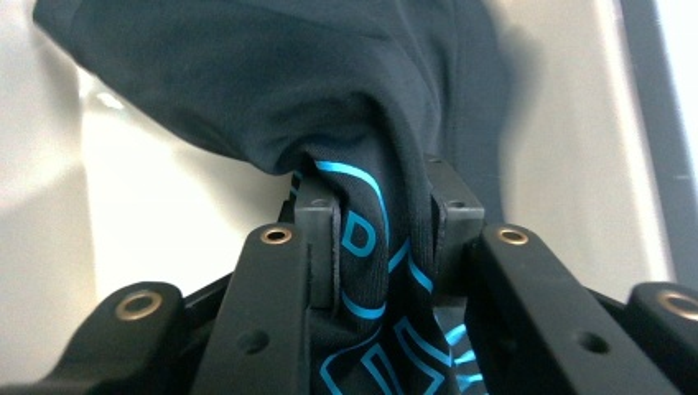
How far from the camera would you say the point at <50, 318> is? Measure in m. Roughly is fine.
roughly 0.13 metres
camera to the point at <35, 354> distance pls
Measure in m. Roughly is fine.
roughly 0.13 metres
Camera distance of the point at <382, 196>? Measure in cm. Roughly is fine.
roughly 9 centimetres
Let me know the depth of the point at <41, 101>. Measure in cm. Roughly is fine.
roughly 14 centimetres
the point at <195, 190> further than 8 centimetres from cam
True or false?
true
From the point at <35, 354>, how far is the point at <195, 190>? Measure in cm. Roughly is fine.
roughly 8 centimetres
